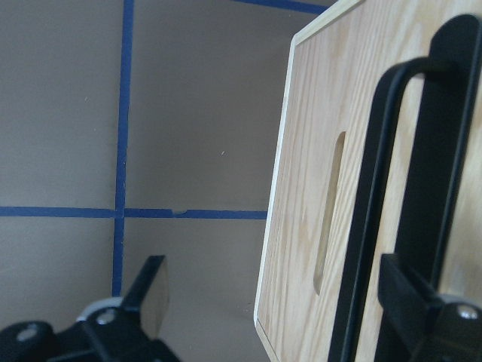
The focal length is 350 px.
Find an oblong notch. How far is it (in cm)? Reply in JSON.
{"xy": [330, 211], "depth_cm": 25.8}
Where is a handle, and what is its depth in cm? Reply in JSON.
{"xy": [422, 150], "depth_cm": 15.4}
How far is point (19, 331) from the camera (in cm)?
9.1
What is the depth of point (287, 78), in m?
0.39
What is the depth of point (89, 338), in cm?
9.1
